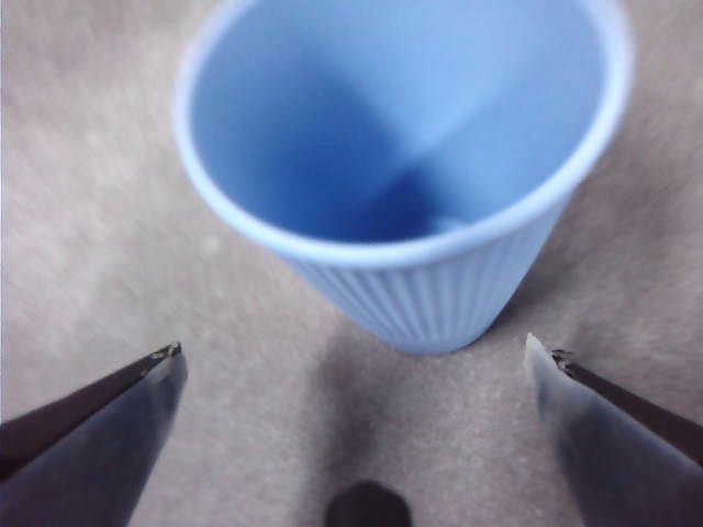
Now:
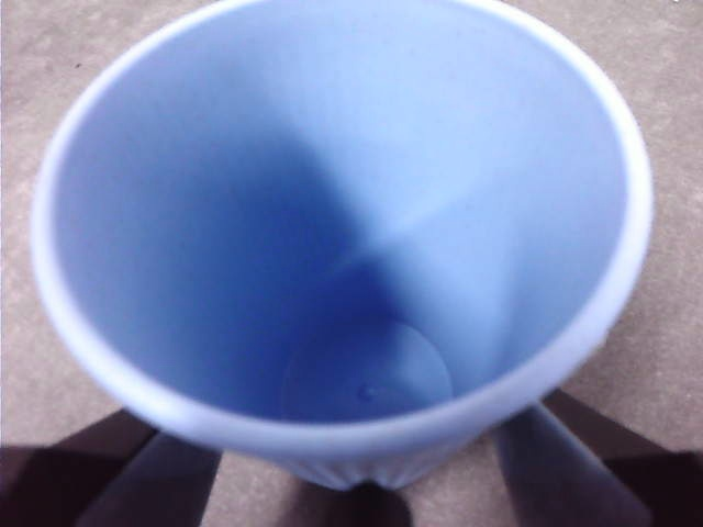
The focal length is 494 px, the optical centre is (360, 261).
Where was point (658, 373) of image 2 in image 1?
[664, 239]
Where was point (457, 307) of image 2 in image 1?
[481, 191]
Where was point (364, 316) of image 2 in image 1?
[401, 214]
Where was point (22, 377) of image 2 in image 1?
[121, 291]
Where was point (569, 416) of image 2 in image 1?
on the gripper
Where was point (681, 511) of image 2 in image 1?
on the gripper
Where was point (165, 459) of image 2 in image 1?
on the gripper
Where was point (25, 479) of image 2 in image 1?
on the gripper
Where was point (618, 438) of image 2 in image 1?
on the gripper
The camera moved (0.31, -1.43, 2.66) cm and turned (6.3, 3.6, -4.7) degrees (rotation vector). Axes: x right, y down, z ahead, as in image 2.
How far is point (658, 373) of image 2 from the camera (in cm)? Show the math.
Match in image 1: (664, 239)
Lens distortion: small
Without the rotation = (664, 239) rotated by (-6.3, -3.6, 4.7) degrees = (622, 316)
Disparity in y = 316 - 373 = -57 px
Pixels from centre = 316 - 261 = 55 px
Depth = (focal length * move down - pixels from centre * move ahead) / disparity = (494 * (-1.43) - 55 * 2.66) / (-57) = (-706.42 - 146.3) / (-57) = -852.72 / (-57) = 15.0 cm
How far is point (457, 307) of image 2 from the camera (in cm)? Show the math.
Match in image 1: (481, 191)
Lens distortion: small
Without the rotation = (481, 191) rotated by (-6.3, -3.6, 4.7) degrees = (451, 255)
Disparity in y = 255 - 307 = -52 px
Pixels from centre = 255 - 261 = -6 px
Depth = (focal length * move down - pixels from centre * move ahead) / disparity = (494 * (-1.43) - (-6) * 2.66) / (-52) = (-706.42 - (-15.96)) / (-52) = -690.46 / (-52) = 13.3 cm
